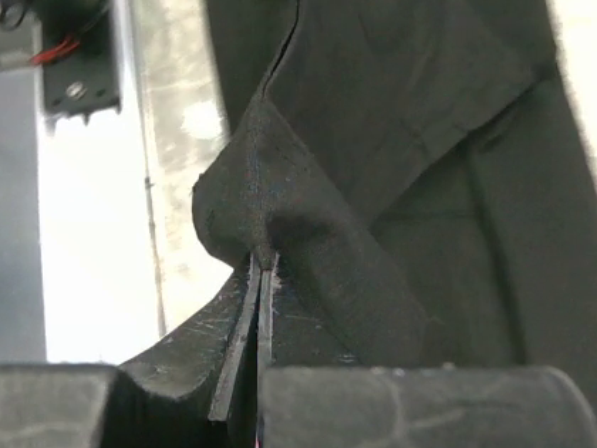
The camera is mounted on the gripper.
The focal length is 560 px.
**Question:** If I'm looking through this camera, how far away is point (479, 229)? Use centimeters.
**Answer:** The depth is 41.5 cm.

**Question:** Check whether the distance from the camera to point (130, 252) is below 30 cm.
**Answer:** no

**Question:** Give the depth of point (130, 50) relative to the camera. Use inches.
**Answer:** It's roughly 19.1 in from the lens.

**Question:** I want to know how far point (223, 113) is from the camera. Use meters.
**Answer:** Maybe 0.464 m.

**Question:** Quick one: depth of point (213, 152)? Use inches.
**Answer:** Looks like 18.1 in.

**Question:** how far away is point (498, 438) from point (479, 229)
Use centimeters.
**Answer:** About 40.3 cm apart.

